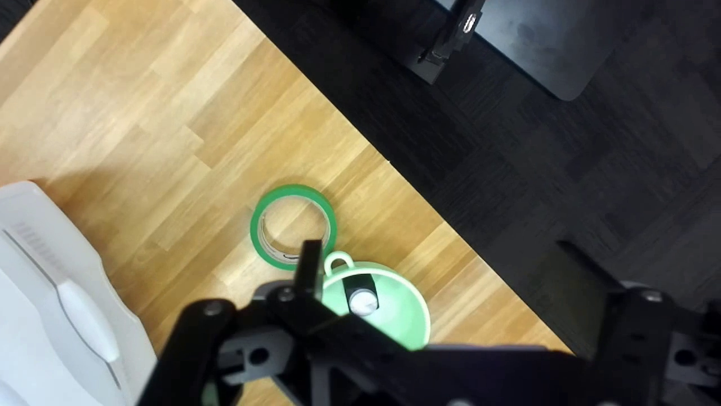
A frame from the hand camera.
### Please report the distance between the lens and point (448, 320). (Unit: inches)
21.4 inches

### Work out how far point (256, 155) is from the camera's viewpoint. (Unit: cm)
47.6 centimeters

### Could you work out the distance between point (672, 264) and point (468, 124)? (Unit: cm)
89.9 centimeters

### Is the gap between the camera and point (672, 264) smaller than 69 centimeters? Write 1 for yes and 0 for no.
0

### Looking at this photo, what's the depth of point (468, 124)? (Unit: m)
1.275 meters

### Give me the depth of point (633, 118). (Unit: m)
1.320 meters

